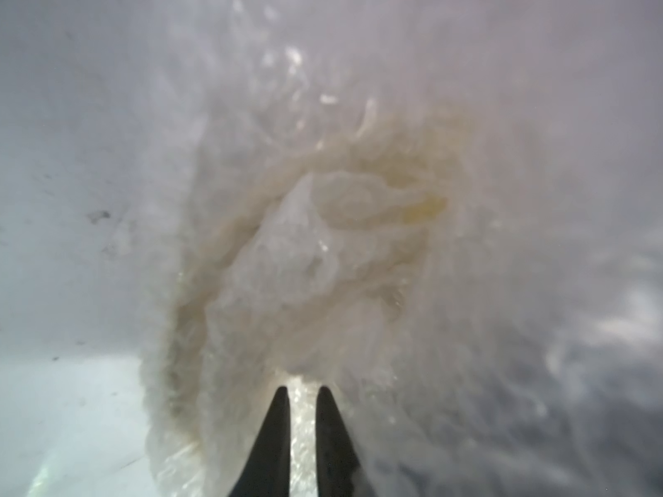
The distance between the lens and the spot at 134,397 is 9.6 cm.
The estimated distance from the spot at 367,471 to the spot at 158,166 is 8.4 cm.
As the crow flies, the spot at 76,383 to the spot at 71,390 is 0.4 cm.
